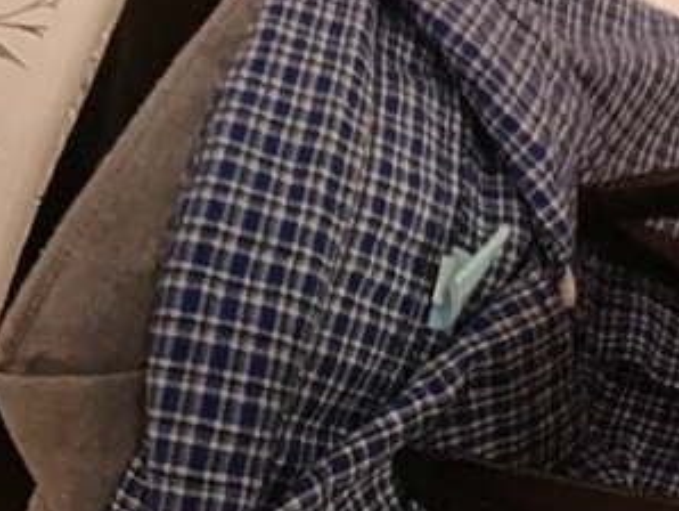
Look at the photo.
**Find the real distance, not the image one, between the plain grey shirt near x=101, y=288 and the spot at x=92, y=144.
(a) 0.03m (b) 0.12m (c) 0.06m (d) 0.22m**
(c) 0.06m

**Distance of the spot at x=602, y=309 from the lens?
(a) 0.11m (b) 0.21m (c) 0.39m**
(b) 0.21m

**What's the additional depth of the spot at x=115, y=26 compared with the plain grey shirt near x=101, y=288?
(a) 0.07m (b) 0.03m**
(a) 0.07m

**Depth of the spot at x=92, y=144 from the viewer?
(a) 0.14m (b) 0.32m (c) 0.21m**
(c) 0.21m

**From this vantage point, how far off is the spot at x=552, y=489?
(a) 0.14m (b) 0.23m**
(a) 0.14m

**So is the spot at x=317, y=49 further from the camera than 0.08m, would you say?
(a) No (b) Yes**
(b) Yes

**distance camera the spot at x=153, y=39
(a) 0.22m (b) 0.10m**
(a) 0.22m

